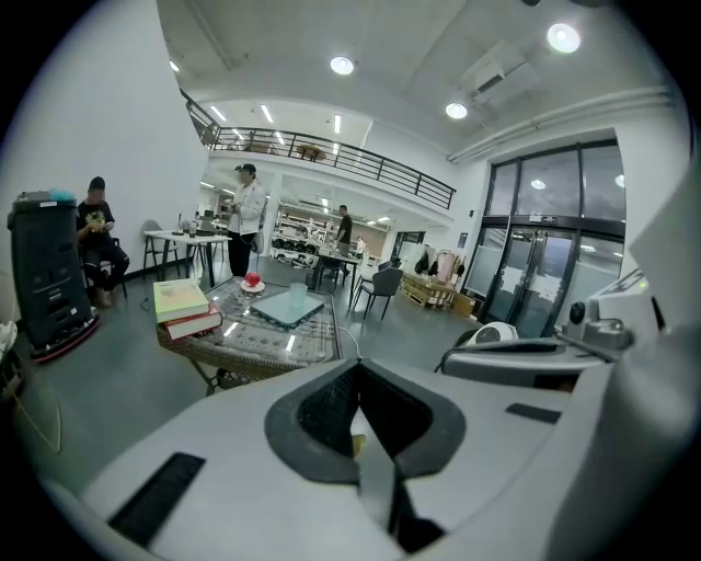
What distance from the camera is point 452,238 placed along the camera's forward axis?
4.544m

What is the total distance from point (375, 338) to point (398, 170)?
4640 millimetres

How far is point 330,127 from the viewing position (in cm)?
427.2

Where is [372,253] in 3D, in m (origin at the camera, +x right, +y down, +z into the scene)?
(0.847, -1.114, 6.843)

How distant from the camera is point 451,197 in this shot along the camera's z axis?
15.516 feet

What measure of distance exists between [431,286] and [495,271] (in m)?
1.699

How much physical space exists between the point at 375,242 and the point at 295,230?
3.519 metres

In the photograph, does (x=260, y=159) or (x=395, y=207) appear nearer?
(x=260, y=159)

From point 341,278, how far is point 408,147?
15.078 feet

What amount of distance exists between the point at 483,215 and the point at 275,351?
551.5 centimetres

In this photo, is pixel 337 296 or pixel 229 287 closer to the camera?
pixel 229 287

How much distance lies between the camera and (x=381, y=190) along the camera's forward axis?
4.136 m

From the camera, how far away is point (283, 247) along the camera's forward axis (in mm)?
4292

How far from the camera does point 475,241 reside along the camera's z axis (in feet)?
12.848

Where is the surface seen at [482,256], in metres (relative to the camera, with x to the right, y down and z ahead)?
(3.501, -0.628, 3.781)

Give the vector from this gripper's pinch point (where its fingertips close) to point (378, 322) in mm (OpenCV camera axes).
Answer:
(371, 576, 2271)

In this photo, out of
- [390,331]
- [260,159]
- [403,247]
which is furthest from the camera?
[403,247]

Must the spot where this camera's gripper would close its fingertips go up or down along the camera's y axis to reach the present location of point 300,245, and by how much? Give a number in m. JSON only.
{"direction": "up", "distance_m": 1.015}

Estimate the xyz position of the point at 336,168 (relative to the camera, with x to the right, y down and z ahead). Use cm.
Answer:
(-41.7, -293.4, 383.6)

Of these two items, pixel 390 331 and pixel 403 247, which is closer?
pixel 390 331

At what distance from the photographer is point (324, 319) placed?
2.379ft

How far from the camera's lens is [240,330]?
1.596ft

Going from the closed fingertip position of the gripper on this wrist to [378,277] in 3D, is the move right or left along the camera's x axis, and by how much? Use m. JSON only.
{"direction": "right", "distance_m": 0.312}

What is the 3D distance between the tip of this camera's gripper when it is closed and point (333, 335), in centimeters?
53.9

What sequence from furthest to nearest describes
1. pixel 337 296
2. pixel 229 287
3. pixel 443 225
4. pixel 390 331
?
pixel 443 225, pixel 337 296, pixel 390 331, pixel 229 287

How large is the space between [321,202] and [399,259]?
12.110ft

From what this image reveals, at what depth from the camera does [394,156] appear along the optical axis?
4.236m
